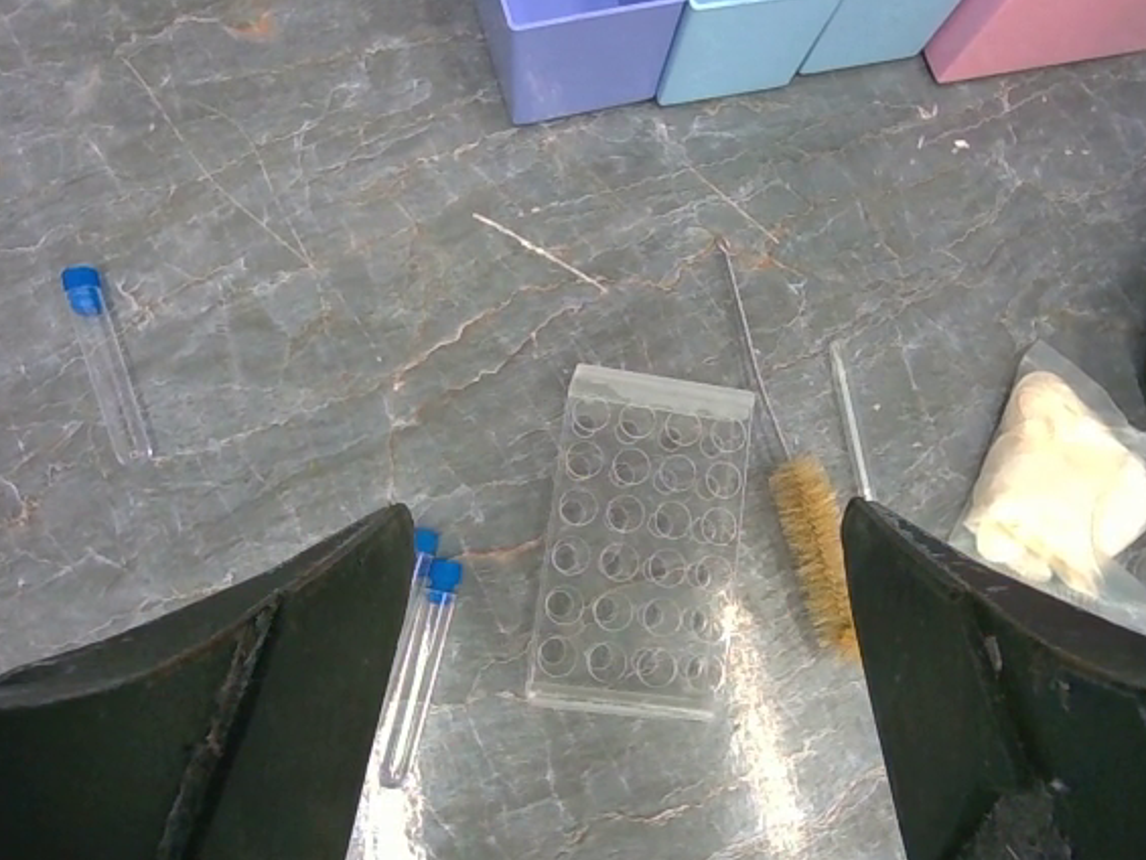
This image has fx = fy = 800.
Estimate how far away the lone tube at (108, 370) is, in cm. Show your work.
True span: about 8.0 cm
Opposite edges: (76, 266), (135, 456)
Apparent span = sqrt((135 - 76)^2 + (456 - 266)^2) = 199 px
Depth = focal length * true span / apparent span = 800 * 8.0 / 199 = 32.2 cm
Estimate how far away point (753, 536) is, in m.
0.35
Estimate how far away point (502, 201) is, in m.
0.36
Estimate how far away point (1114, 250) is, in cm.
41.9
